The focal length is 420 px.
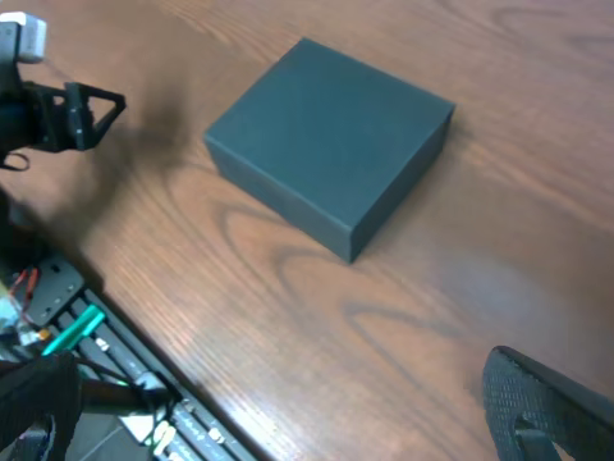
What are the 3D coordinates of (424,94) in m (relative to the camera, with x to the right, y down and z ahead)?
(0.122, -0.143, 0.444)

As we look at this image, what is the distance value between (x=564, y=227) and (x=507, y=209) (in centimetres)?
5.8

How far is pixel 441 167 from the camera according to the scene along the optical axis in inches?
19.74

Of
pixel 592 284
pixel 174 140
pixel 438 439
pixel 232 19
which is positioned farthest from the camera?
pixel 232 19

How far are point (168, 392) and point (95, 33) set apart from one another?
616 millimetres

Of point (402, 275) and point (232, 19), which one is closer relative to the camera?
point (402, 275)

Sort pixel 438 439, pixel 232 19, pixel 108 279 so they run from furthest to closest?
pixel 232 19 > pixel 108 279 > pixel 438 439

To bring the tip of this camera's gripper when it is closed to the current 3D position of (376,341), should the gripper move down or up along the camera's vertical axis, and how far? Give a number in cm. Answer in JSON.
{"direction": "down", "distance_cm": 7.6}

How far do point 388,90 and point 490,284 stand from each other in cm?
22.9

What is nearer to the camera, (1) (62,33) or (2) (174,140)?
(2) (174,140)

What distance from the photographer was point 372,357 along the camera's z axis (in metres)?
0.415

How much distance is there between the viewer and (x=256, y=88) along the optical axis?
0.472m

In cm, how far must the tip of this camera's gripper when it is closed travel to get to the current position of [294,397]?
33.6

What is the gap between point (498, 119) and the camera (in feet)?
1.714

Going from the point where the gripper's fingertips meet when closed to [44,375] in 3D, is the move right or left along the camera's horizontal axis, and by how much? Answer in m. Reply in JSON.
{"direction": "left", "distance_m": 0.045}

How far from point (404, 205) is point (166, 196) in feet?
0.965

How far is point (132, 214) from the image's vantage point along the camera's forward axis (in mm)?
516

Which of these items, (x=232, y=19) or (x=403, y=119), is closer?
(x=403, y=119)

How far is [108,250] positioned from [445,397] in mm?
410

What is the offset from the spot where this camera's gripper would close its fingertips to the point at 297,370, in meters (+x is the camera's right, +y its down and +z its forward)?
(-0.003, 0.106, 0.322)

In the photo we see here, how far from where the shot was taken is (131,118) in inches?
23.14

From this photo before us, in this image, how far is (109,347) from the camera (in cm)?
42.5

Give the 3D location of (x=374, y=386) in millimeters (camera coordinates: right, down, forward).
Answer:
(64, 149, 404)

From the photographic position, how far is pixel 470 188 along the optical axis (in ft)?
1.591

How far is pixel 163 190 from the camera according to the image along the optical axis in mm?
527

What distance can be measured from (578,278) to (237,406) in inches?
14.23

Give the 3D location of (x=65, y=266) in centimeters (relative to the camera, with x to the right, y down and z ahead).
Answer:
(-27.9, 4.2, 45.9)
